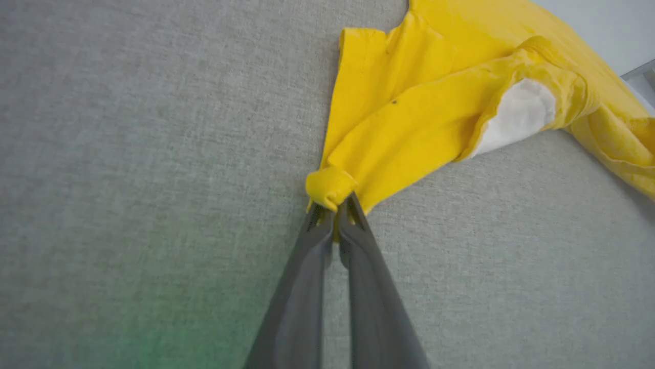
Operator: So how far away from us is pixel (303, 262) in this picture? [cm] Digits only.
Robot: 6.9
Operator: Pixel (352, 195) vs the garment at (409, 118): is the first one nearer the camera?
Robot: yes
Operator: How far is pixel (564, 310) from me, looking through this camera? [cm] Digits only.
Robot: 15.2
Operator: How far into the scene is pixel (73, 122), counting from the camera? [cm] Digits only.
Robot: 8.4
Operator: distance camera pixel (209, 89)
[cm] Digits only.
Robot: 10.3
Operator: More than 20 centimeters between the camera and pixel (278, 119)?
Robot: no
